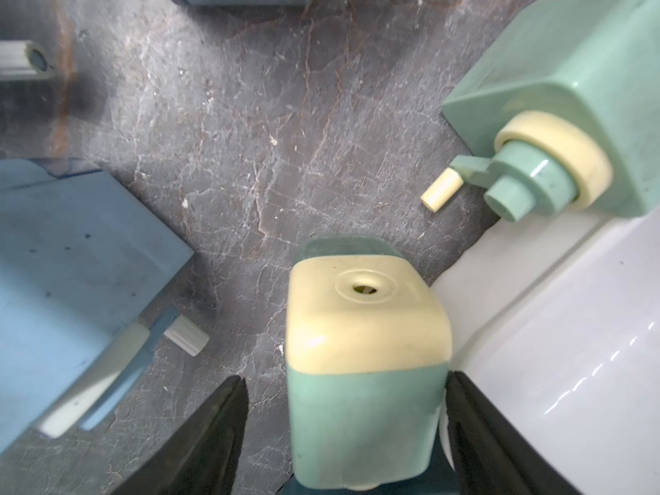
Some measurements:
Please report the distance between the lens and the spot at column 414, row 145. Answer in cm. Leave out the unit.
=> 14.2
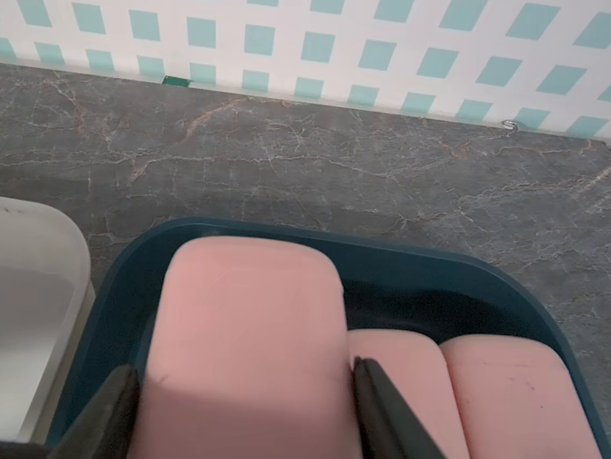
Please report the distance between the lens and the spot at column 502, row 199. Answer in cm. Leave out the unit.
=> 36.4
